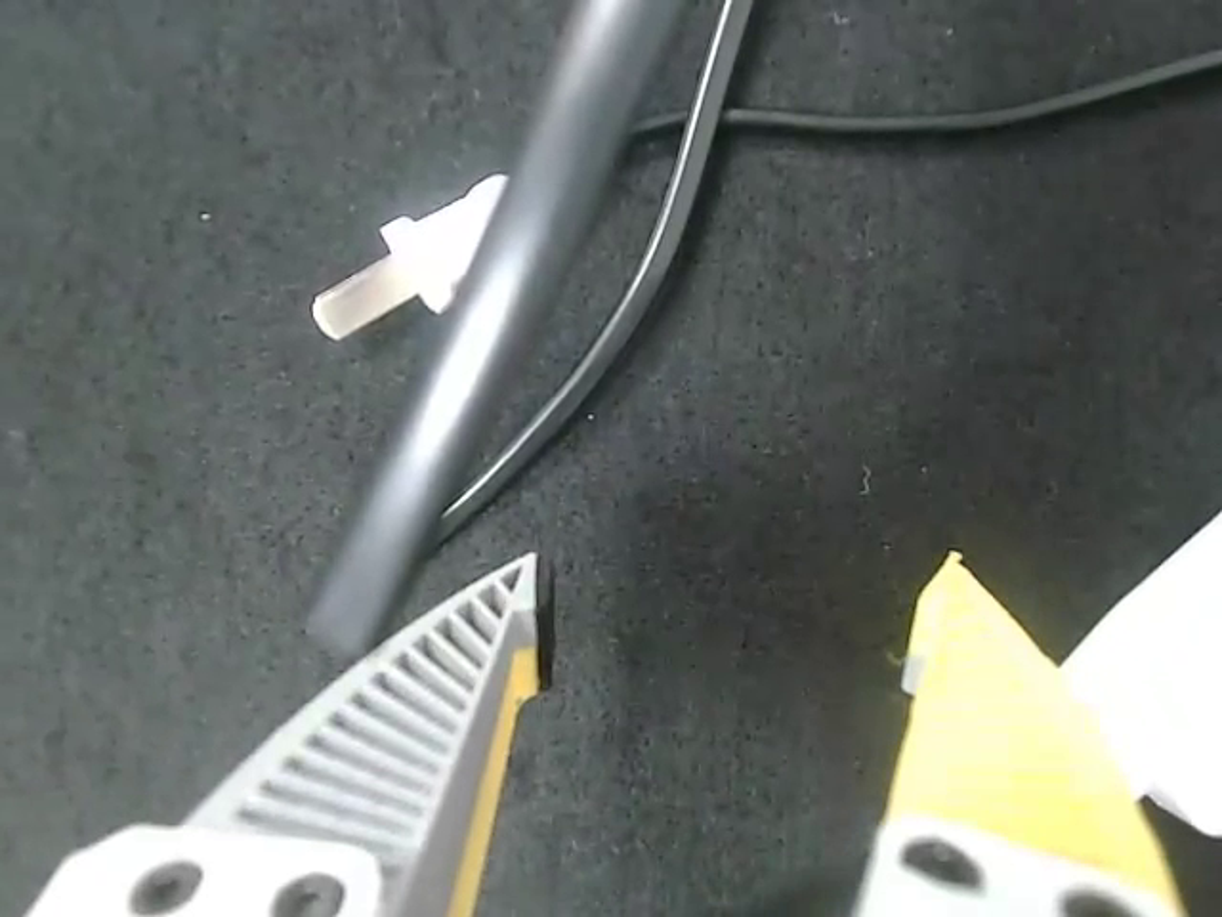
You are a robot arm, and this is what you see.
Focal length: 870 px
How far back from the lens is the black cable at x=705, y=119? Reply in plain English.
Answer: Roughly 0.143 metres from the viewpoint.
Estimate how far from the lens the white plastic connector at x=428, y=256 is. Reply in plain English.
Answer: It's 0.130 metres away.
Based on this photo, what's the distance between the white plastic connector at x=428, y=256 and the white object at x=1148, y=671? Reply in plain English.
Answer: Estimated: 0.126 metres.
